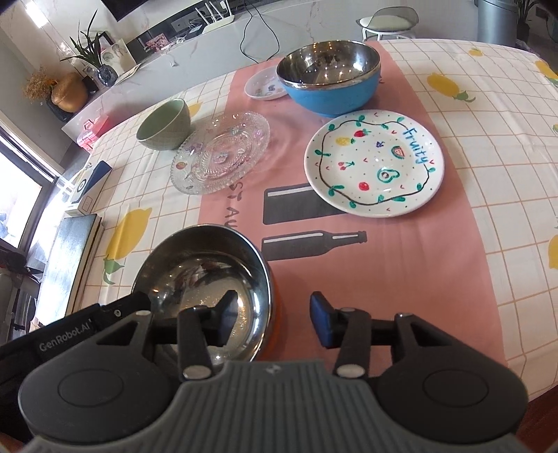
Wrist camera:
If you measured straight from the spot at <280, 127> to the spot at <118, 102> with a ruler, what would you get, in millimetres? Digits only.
1729
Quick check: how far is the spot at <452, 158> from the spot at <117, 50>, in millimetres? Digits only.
1981
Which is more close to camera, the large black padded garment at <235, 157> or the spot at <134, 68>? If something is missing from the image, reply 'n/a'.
n/a
